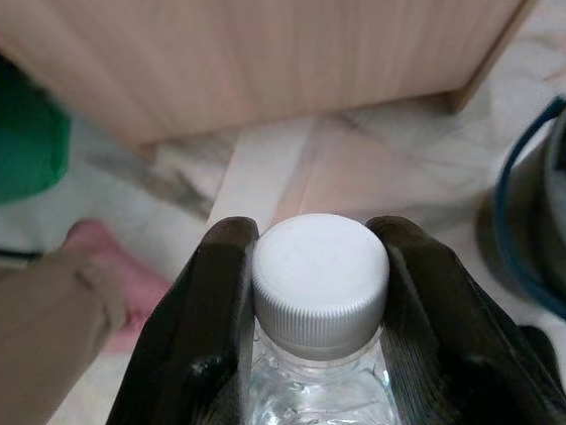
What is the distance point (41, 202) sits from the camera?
0.848 meters

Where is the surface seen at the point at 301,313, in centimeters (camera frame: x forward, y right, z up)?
(7.4, 0.3, -1.8)

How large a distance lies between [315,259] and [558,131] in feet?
1.433

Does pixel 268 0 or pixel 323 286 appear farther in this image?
pixel 268 0

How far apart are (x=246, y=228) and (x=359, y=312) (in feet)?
0.097

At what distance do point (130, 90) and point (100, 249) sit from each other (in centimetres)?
21.9

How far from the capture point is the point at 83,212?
2.684 feet

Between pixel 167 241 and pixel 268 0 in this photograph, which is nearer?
pixel 268 0

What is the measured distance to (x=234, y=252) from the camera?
0.251ft

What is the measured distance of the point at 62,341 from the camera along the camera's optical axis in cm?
40.4

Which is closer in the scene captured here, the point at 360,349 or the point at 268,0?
the point at 360,349

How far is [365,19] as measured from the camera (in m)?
0.459

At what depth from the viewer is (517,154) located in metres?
0.480

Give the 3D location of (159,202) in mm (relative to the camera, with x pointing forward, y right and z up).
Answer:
(757, -227, 20)

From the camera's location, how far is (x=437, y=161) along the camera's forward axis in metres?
0.705

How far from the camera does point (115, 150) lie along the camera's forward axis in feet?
2.684

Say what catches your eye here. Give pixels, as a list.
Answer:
- clear bottle [320, 362]

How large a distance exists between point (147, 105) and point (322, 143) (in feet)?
1.005
